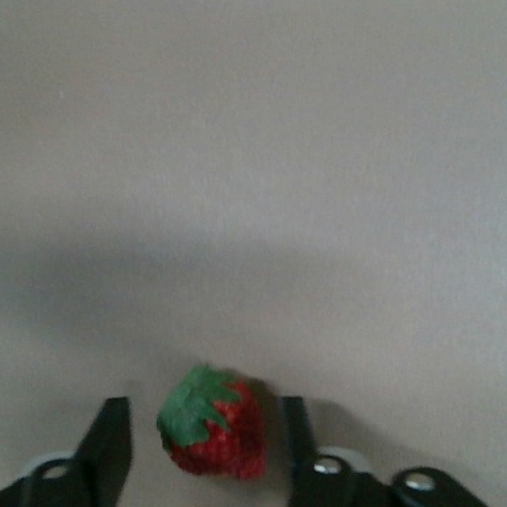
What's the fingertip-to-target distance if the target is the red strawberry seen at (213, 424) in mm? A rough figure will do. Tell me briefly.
approx 17 mm
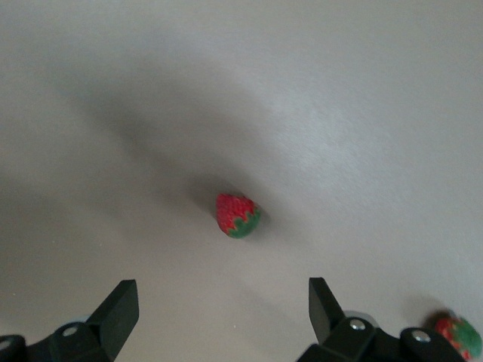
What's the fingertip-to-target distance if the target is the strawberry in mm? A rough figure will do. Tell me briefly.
approx 59 mm
